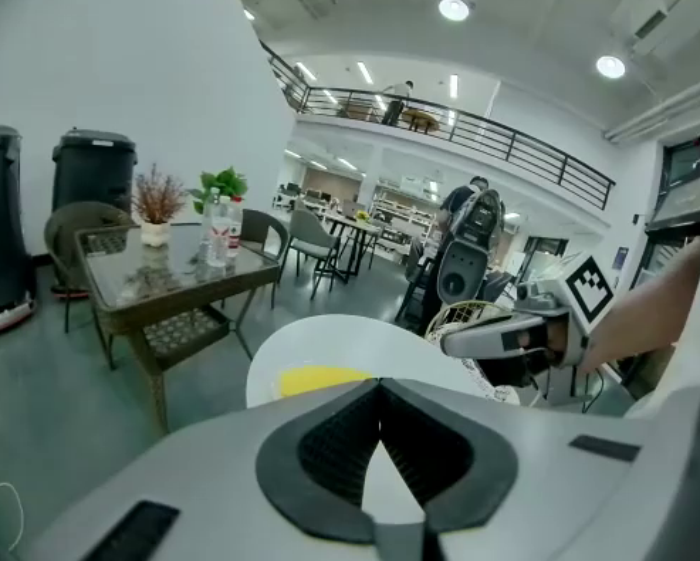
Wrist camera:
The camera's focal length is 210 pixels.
Query: Looking at this photo, what's the depth of point (x=457, y=137) in m?
Result: approx. 3.68 m
Query: Figure out the depth difference between point (x=314, y=93) and the closer point (x=537, y=159)
Report lengths in m.
Result: approx. 1.45 m
Query: Which of these two is further from the camera: point (x=399, y=164), point (x=388, y=274)?
Result: point (x=399, y=164)
Query: Between point (x=428, y=202) and point (x=516, y=188), what's closest to the camera?
Result: point (x=516, y=188)
Query: Give the 3D distance separating point (x=399, y=164) and point (x=457, y=137). Report lengths in m.
Result: approx. 1.41 m
Query: Next, the distance between point (x=388, y=274) and point (x=314, y=93). Report lengths in m.
Result: approx. 5.18 m
